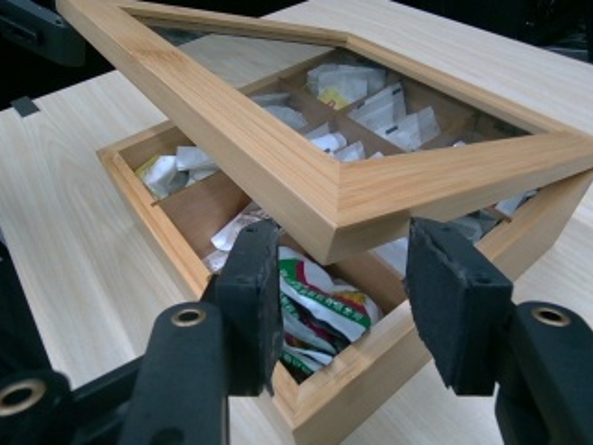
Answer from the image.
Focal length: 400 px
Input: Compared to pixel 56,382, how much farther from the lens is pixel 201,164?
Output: about 22.1 centimetres
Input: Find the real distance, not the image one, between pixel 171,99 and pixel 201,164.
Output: about 14.4 centimetres
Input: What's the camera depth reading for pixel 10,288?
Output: about 36.2 centimetres
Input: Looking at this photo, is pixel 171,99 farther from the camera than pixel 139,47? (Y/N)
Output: N
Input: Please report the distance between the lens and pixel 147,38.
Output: about 19.0 centimetres
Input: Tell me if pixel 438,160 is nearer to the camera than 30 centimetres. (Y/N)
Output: Y
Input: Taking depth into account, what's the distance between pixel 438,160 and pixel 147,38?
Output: about 14.5 centimetres
